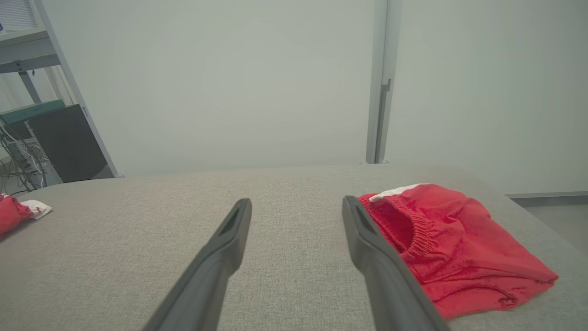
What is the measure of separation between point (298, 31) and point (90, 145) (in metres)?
1.187

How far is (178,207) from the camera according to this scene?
0.351m

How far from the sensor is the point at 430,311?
0.182 feet

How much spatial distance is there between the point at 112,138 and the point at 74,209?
16.06 inches

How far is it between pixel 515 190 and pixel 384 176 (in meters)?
0.779

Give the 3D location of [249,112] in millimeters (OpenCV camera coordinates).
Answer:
(-134, -160, 693)

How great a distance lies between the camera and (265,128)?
71.6 centimetres

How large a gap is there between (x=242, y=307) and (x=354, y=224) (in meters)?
0.169

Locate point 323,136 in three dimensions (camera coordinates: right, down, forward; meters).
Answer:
(0.099, -0.089, 0.729)

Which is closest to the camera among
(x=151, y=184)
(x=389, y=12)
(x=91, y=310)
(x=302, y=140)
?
(x=91, y=310)

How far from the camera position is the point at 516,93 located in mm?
634

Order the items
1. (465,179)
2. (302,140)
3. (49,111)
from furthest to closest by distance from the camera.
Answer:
1. (49,111)
2. (302,140)
3. (465,179)

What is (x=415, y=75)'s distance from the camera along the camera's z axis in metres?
0.617

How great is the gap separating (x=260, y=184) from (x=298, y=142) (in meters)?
0.370

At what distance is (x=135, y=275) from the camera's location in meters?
0.242

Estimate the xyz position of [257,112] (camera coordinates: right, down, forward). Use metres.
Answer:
(-0.107, -0.160, 0.693)

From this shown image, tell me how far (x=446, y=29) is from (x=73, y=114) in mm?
1520

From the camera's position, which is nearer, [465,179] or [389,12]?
[465,179]

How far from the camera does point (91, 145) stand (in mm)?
1120

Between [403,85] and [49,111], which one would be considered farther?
[49,111]

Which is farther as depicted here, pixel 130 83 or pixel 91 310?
pixel 130 83

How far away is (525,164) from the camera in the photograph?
73.9cm

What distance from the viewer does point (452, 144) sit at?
2.322 feet
